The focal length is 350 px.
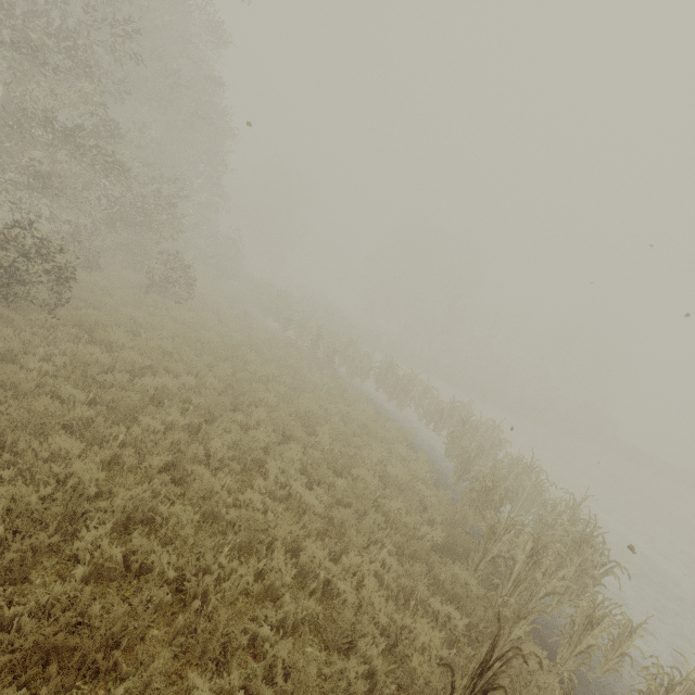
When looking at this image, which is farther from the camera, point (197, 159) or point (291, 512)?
point (197, 159)

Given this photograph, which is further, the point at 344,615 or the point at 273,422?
the point at 273,422

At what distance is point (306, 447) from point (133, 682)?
5.91 m

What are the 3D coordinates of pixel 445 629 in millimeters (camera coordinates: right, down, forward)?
(1495, 4286, 5285)

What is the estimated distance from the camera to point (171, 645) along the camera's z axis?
3793 millimetres

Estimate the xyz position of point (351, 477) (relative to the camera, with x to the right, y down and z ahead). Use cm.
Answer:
(9, 308, 825)

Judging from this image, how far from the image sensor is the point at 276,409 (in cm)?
969

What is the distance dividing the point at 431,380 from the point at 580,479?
13015 millimetres

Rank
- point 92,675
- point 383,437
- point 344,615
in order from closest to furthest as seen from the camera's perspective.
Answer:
point 92,675
point 344,615
point 383,437

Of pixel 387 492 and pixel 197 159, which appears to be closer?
pixel 387 492

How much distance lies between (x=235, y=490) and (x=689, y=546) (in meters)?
23.6

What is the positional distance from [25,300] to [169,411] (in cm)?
497

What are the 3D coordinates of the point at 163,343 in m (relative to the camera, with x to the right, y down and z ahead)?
(-5.41, -0.11, 10.21)

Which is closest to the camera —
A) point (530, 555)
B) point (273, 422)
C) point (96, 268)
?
point (530, 555)

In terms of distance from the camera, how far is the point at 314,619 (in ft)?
15.0

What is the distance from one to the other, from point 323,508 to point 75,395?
539 cm

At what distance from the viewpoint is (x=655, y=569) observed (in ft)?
41.3

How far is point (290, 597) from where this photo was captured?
187 inches

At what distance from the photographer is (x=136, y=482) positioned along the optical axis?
512 centimetres
